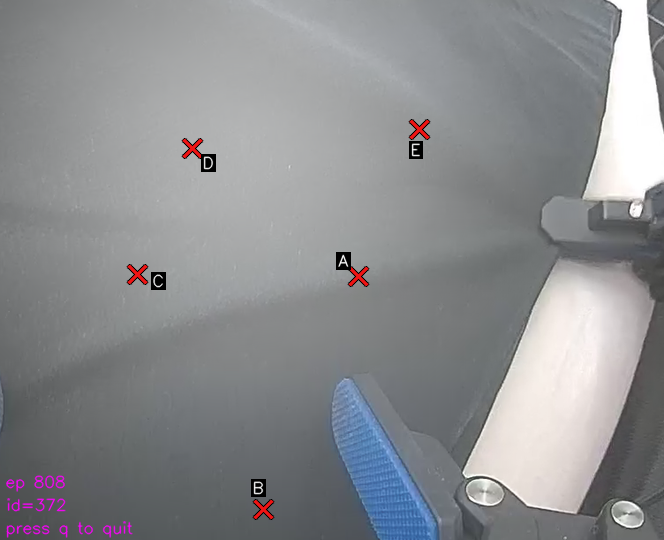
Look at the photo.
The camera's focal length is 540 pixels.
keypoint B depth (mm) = 131
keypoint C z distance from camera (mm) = 131
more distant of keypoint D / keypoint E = keypoint E
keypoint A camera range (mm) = 159
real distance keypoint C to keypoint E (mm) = 110
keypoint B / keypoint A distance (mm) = 69
